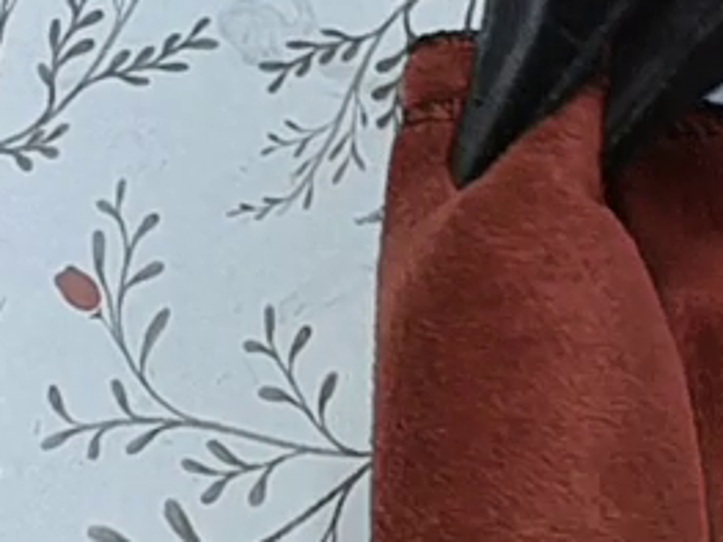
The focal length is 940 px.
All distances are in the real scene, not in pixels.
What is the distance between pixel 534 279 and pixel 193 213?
0.079 m

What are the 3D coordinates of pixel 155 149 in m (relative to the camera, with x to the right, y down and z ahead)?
(-0.044, -0.026, 0.197)

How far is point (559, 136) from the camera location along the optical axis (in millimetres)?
155

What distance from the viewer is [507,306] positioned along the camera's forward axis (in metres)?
0.147

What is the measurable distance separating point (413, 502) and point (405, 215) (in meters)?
0.057

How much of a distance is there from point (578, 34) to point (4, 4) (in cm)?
13.1

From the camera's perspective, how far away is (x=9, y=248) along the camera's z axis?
185 millimetres

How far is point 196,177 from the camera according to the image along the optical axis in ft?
0.645

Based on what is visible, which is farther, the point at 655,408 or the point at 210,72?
the point at 210,72

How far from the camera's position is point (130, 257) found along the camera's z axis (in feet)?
0.622

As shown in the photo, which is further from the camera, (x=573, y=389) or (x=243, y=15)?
(x=243, y=15)

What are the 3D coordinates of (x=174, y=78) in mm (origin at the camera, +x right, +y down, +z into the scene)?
(-42, -42, 202)

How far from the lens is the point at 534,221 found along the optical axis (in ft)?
0.493

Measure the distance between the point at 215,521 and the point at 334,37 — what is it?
0.111 m

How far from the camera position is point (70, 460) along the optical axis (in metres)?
0.176

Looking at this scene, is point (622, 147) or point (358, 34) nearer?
point (622, 147)

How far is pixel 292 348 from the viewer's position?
19.1 cm

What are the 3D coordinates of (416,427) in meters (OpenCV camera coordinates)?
(0.009, 0.025, 0.149)

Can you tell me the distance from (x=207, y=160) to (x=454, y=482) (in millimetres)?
93

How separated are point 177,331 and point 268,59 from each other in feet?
0.214

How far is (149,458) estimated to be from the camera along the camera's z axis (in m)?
0.179
